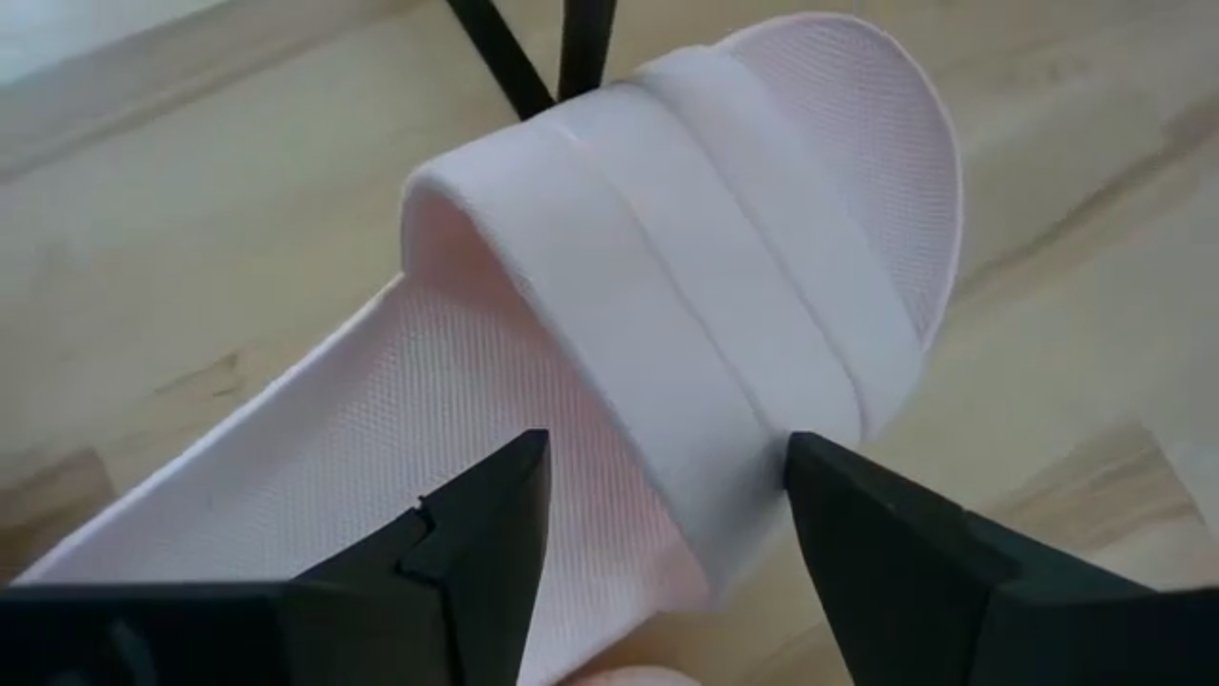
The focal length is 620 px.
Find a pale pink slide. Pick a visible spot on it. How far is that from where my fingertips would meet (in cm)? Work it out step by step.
Where the fingertips would meet: pixel (672, 456), depth ≈ 11.0 cm
Pale pink slide: pixel (667, 296), depth ≈ 10.8 cm
Forward = object depth - fingertip depth = 10.8 - 11.0 = -0.2 cm
Right of the fingertips ≈ -0.1 cm
Down from the fingertips ≈ -2.8 cm
Distance = √(forward² + right² + down²) = √((-0.2)² + (-0.1)² + (-2.8)²) = 2.8 cm
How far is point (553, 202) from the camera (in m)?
0.11
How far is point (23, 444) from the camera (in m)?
0.15
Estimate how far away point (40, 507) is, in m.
0.14
